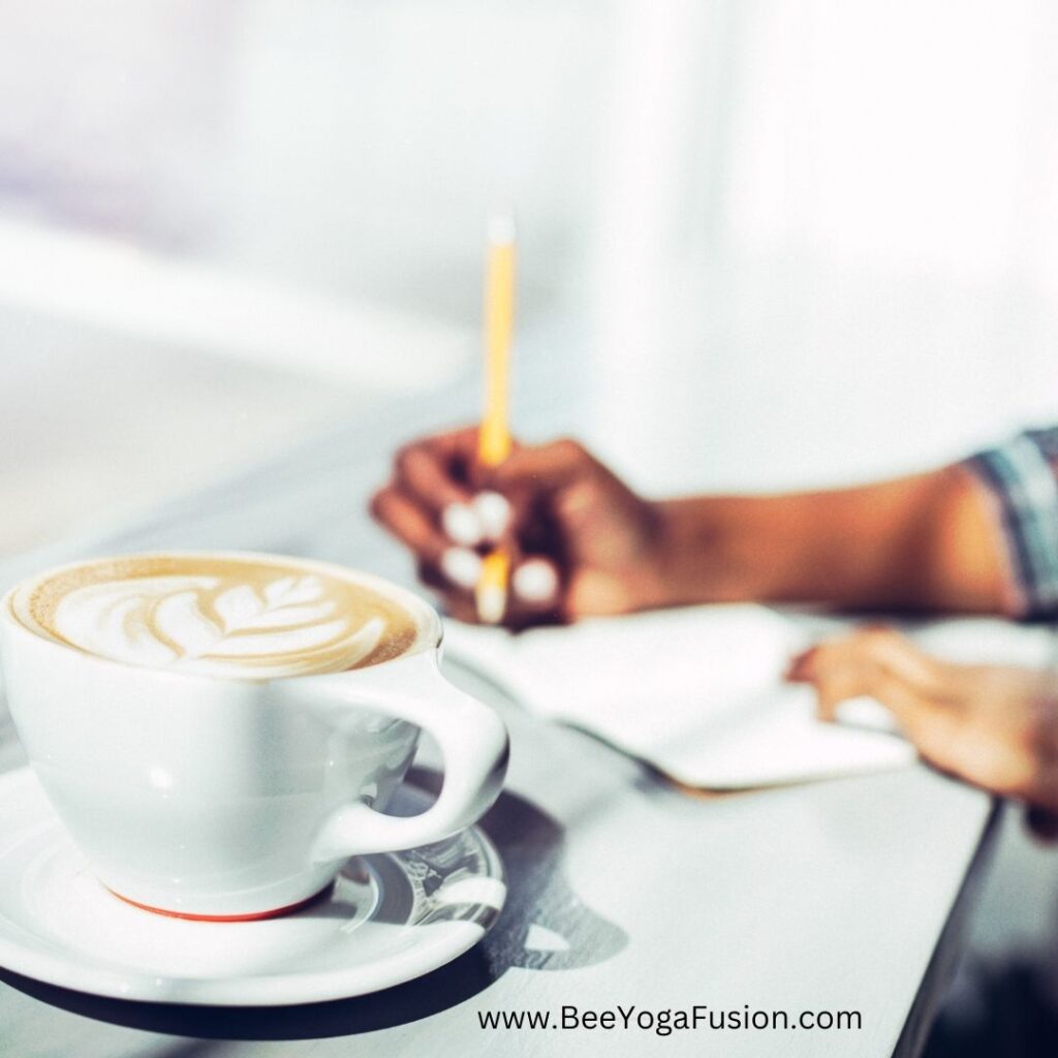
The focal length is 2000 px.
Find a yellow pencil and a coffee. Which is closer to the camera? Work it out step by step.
Yellow pencil: at (496, 400), depth ≈ 74.7 cm
Coffee: at (220, 616), depth ≈ 50.6 cm
Comparison: 50.6 < 74.7
Closer: coffee
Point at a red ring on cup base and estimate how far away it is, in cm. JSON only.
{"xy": [228, 919], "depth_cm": 49.4}
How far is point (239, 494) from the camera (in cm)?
81.0
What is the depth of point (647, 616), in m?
0.737
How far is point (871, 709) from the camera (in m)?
0.657
